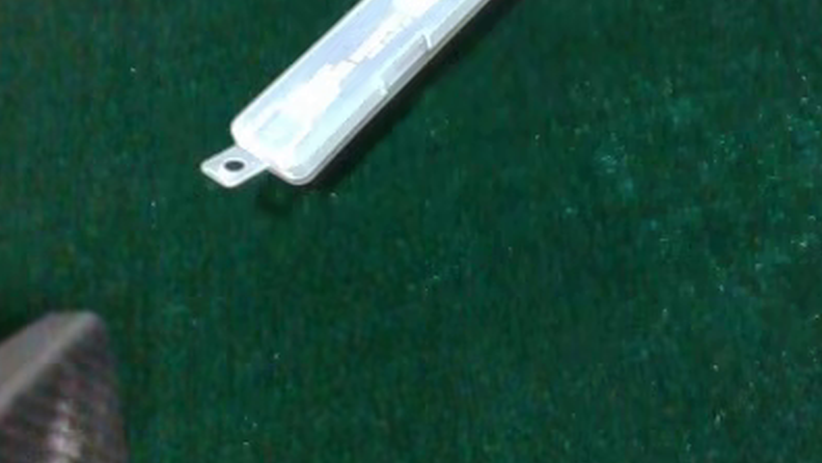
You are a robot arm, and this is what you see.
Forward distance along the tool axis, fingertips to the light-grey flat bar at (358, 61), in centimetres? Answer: 35.2 centimeters
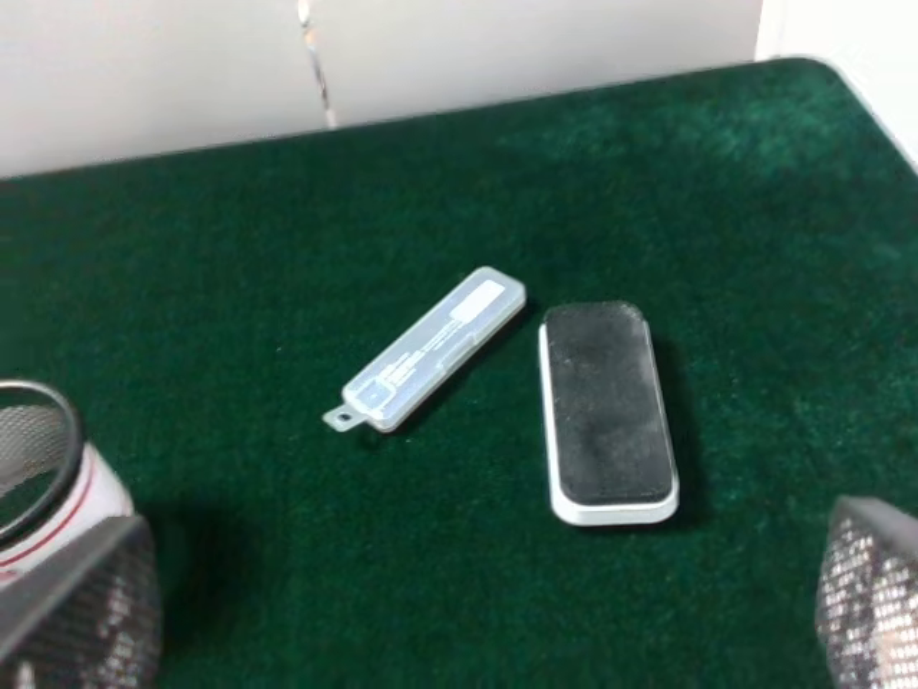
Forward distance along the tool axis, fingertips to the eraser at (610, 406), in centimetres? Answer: 29.6 centimeters
